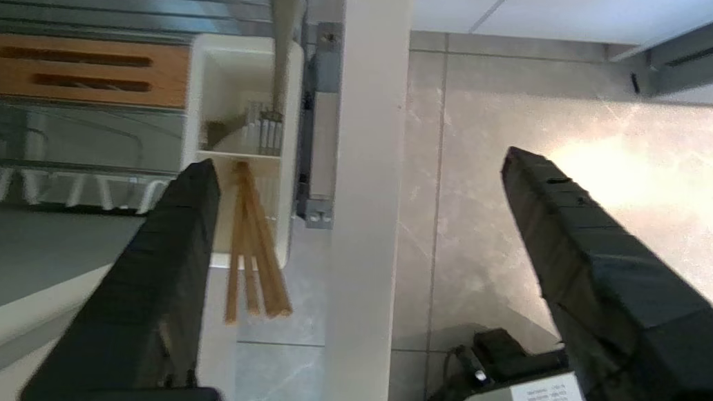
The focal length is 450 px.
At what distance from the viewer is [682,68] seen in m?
0.805

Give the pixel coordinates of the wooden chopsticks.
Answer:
[251, 241]

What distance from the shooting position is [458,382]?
0.707 metres

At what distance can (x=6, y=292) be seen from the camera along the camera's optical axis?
23.1 centimetres

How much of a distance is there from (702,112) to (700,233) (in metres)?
0.237

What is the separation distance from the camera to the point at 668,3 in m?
0.636

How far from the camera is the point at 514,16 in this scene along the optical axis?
686 millimetres

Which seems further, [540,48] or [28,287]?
[540,48]

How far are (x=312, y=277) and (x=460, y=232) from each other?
0.987 feet

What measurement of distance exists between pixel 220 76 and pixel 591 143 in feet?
2.617

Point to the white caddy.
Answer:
(296, 95)

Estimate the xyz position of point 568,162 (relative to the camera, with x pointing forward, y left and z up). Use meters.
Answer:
(0.904, -0.411, 0.075)

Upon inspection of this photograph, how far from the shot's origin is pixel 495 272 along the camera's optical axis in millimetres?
903

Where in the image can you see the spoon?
(282, 54)

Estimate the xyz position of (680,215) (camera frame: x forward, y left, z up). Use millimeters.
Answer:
(925, -635, -29)

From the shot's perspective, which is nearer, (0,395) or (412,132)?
(0,395)

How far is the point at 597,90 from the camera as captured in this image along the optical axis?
2.945 ft

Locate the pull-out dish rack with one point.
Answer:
[90, 2]

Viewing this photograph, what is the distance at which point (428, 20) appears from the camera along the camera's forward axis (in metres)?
0.712

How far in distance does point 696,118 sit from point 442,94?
19.84 inches

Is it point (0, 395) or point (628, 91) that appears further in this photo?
point (628, 91)
